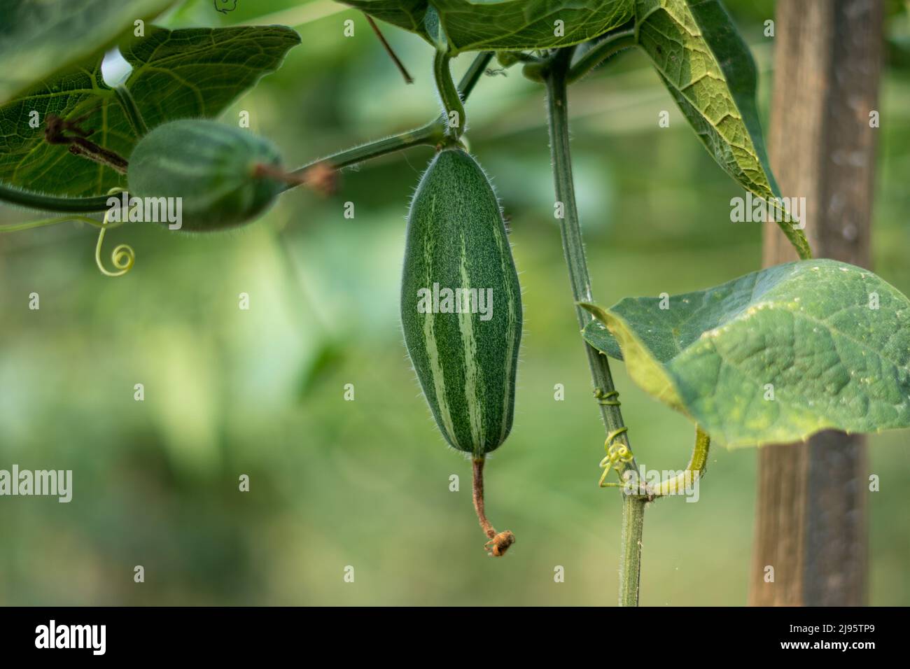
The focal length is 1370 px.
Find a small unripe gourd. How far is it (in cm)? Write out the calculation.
Location: (461, 312)
Opposite edges: (448, 148), (491, 553)
Size in the image = sqrt((491 - 448)^2 + (553 - 148)^2) = 407 px
Actual size ≈ 9.5 cm
Depth = focal length * actual size / size in the image = 1370 * 9.5 / 407 = 32.0 cm
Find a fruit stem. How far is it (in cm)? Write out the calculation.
Location: (481, 516)
Opposite edges: (474, 458), (500, 556)
Size in the image = sqrt((500 - 474)^2 + (556 - 458)^2) = 101 px
Actual size ≈ 2.4 cm
Depth = focal length * actual size / size in the image = 1370 * 2.4 / 101 = 32.6 cm
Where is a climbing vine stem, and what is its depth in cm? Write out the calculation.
Location: (582, 315)
Opposite edges: (551, 61), (637, 602)
Size in the image = sqrt((637 - 551)^2 + (602 - 61)^2) = 548 px
Actual size ≈ 12.9 cm
Depth = focal length * actual size / size in the image = 1370 * 12.9 / 548 = 32.2 cm
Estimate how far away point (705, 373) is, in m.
0.284
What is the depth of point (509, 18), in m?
0.302
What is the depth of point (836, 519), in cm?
43.0
